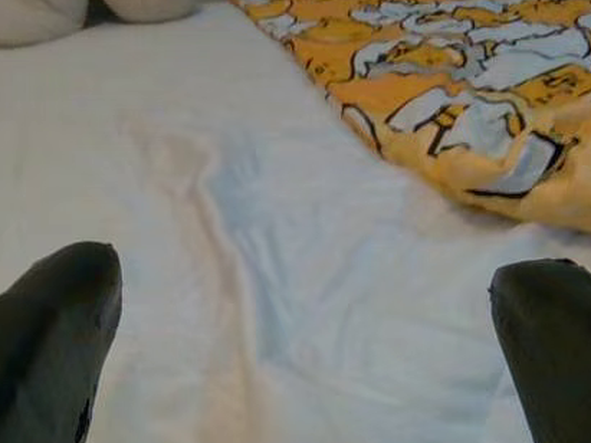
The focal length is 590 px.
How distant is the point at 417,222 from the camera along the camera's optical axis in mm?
439

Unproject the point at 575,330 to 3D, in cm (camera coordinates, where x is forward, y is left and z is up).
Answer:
(7.9, -3.7, -1.4)

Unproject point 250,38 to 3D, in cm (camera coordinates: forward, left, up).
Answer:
(95.1, 7.3, 29.6)

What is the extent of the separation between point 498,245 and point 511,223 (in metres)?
0.03

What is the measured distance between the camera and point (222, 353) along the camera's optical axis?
1.081 ft

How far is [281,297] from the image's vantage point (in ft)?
1.22

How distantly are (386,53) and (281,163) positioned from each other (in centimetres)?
34.5

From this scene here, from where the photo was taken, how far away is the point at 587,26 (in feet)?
2.79

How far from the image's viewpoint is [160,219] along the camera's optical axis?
45.6 cm

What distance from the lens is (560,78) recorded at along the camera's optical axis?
0.68 metres

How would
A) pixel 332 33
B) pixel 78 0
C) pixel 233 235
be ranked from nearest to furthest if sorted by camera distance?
1. pixel 233 235
2. pixel 332 33
3. pixel 78 0

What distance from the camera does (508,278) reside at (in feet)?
0.33

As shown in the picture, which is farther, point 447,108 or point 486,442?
point 447,108

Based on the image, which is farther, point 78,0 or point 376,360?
point 78,0

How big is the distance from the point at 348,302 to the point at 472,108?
23.5cm

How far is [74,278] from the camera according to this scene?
3.33 inches

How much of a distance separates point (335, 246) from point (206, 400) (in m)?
0.16

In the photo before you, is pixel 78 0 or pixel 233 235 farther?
pixel 78 0

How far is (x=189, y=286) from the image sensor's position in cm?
38.0

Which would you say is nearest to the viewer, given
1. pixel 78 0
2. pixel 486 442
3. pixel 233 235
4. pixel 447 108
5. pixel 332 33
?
pixel 486 442

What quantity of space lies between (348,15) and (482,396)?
0.86 m

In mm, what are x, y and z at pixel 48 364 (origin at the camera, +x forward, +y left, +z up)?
(68, 29, -17)
